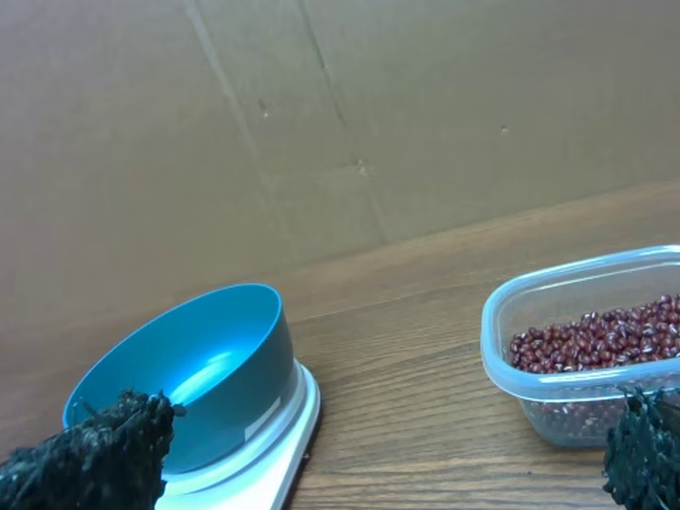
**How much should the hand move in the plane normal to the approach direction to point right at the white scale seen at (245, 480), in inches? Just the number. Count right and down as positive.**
[-4.1, 7.9]

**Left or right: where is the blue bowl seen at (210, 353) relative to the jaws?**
left

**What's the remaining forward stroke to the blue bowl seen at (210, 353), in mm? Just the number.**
271

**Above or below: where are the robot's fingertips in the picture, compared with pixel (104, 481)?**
above

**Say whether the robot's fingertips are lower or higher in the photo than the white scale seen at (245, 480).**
higher

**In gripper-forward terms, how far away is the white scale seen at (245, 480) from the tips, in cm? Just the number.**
14.8

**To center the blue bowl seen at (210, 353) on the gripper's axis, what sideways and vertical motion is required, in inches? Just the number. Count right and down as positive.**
[-6.8, 7.4]

